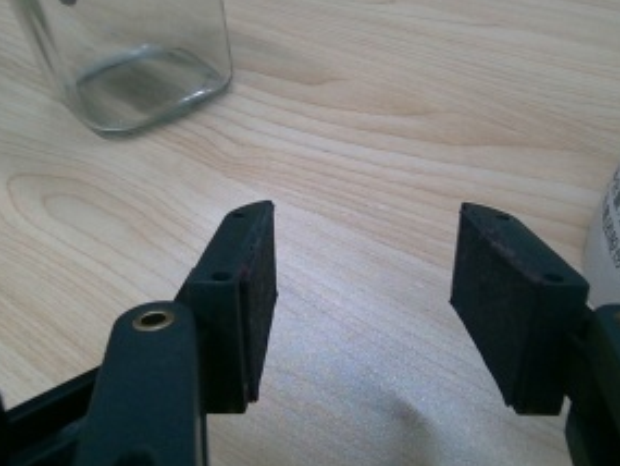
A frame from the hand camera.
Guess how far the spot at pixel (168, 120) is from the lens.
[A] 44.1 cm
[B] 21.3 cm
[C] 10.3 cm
[B] 21.3 cm
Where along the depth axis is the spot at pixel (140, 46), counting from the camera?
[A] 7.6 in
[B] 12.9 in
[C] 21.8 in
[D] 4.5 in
[A] 7.6 in
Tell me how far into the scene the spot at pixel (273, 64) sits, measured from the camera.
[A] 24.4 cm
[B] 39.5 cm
[A] 24.4 cm
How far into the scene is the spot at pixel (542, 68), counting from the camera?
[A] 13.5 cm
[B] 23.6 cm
[B] 23.6 cm
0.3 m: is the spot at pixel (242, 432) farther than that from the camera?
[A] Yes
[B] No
[B] No
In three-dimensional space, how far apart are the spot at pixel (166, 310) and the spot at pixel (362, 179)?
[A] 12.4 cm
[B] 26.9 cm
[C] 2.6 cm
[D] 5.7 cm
[A] 12.4 cm
